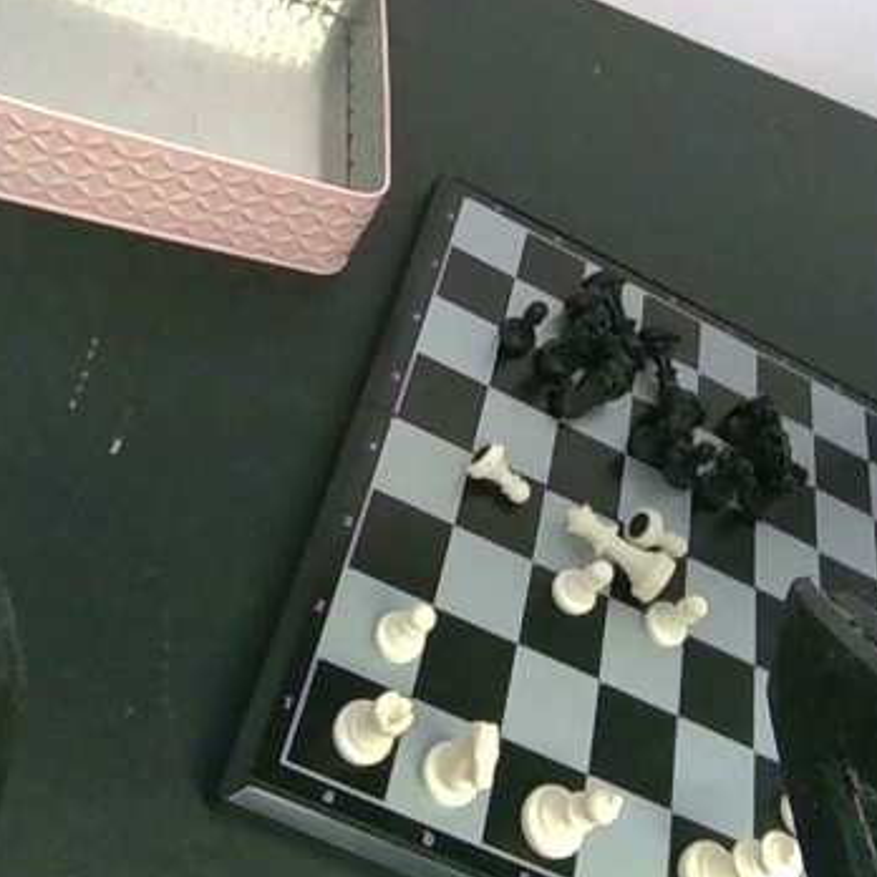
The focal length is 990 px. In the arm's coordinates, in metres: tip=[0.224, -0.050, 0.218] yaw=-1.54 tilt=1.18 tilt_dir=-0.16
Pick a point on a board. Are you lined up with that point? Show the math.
Board: pixel (611, 709)
Where the gripper would land if lowered vertically: below the image
Offset right in the image ≈ 0.162 m
Offset up in the image ≈ 0.068 m
Image right, in the arm's axes = (cos(yaw), sin(yaw)) = (cos(-1.54), sin(-1.54)) = (0.031, -1.000)
Image up, in the arm's axes = (-sin(yaw), cos(yaw)) = (1.000, 0.031)
Move = offset right × image right + offset up × image up = 0.162 × (0.031, -1.000) + 0.068 × (1.000, 0.031) = (0.073, -0.160) m
Goal = tip + move = (0.224, -0.050) + (0.073, -0.160) = (0.297, -0.210) m
Distance to move = √(0.073² + (-0.160)²) = 0.176 m
Lined up (within 0.02 m)? 0.176 ≥ 0.02, so no
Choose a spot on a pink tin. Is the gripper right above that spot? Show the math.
Pink tin: pixel (157, 44)
Where the gripper would land if lowered vertically: below the image
Offset right in the image ≈ -0.032 m
Offset up in the image ≈ 0.337 m
Image right, in the arm's axes = (cos(yaw), sin(yaw)) = (cos(-1.54), sin(-1.54)) = (0.031, -1.000)
Image up, in the arm's axes = (-sin(yaw), cos(yaw)) = (1.000, 0.031)
Move = offset right × image right + offset up × image up = -0.032 × (0.031, -1.000) + 0.337 × (1.000, 0.031) = (0.336, 0.042) m
Goal = tip + move = (0.224, -0.050) + (0.336, 0.042) = (0.560, -0.008) m
Distance to move = √(0.336² + 0.042²) = 0.339 m
Lined up (within 0.02 m)? 0.339 ≥ 0.02, so no
